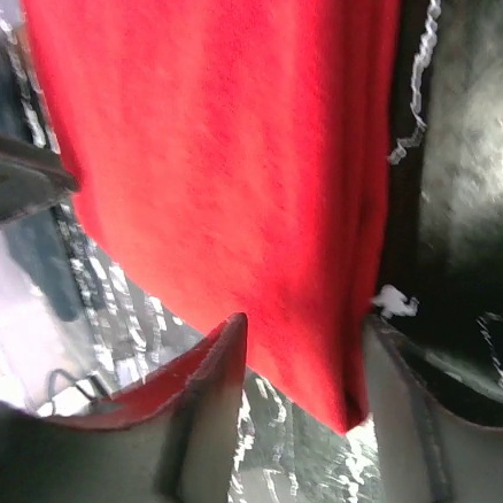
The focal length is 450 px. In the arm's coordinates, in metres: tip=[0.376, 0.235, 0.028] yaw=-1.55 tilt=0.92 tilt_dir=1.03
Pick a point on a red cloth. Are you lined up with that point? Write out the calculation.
Red cloth: pixel (218, 111)
Spot straight below the gripper: (303, 324)
Error right in the picture ≈ -0.040 m
Error up in the picture ≈ 0.064 m
Picture right, in the arm's axes = (cos(yaw), sin(yaw)) = (cos(-1.55), sin(-1.55)) = (0.021, -1.000)
Picture up, in the arm's axes = (-sin(yaw), cos(yaw)) = (1.000, 0.021)
Move = error right × picture right + error up × picture up = -0.040 × (0.021, -1.000) + 0.064 × (1.000, 0.021) = (0.063, 0.041) m
Goal = tip + move = (0.376, 0.235) + (0.063, 0.041) = (0.439, 0.276) m
Length of the move = √(0.063² + 0.041²) = 0.075 m
Lined up (within 0.02 m)? 0.075 ≥ 0.02, so no
